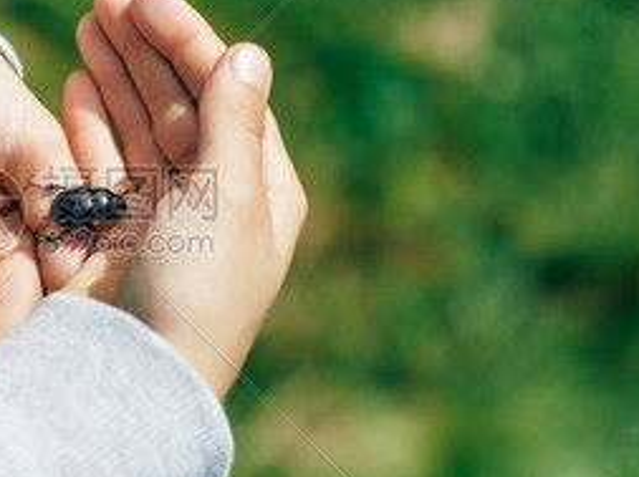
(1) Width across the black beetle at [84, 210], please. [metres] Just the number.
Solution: 0.014
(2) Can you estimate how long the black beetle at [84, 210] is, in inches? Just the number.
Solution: 0.9
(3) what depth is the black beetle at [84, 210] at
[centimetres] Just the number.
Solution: 55.2
